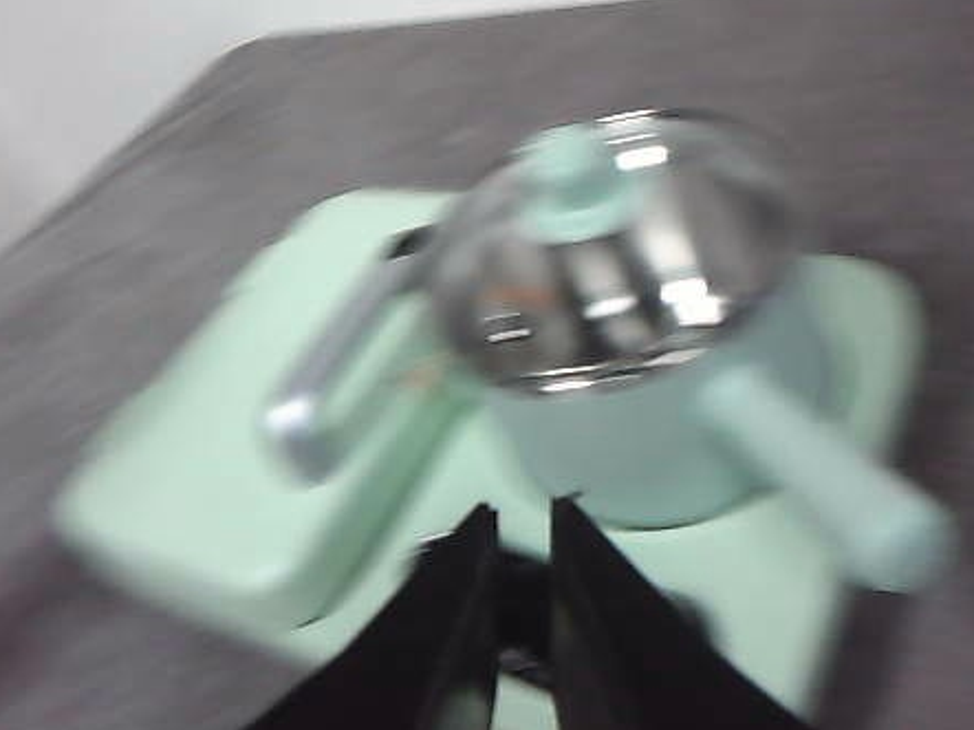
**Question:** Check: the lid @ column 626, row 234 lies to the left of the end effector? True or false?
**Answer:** false

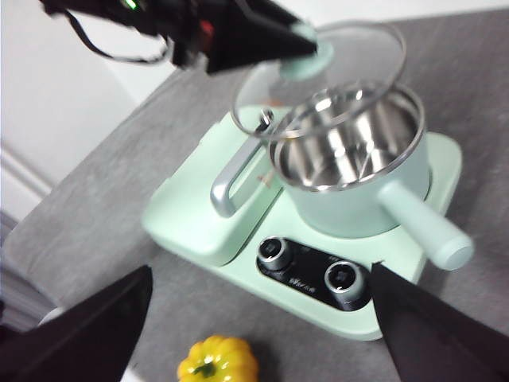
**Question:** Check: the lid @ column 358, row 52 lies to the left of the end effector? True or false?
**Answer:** false

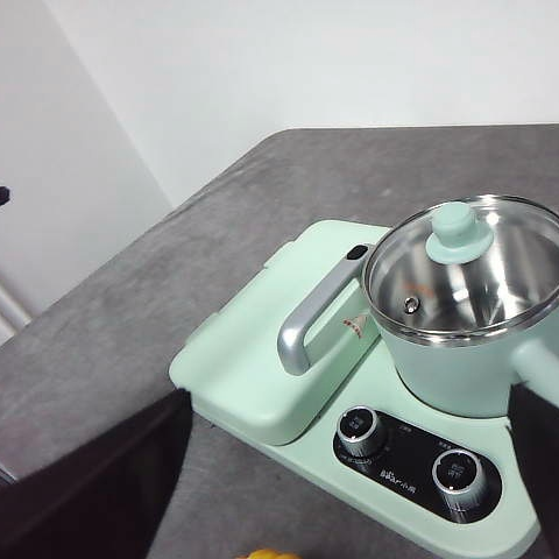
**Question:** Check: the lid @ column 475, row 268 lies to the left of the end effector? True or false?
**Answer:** false

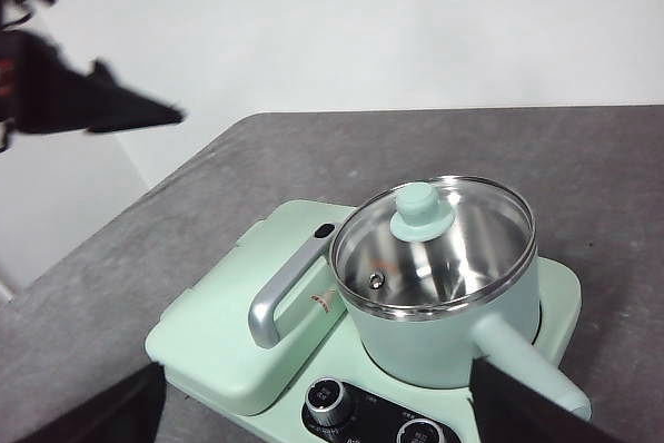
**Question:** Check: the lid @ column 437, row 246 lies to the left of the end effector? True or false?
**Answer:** false

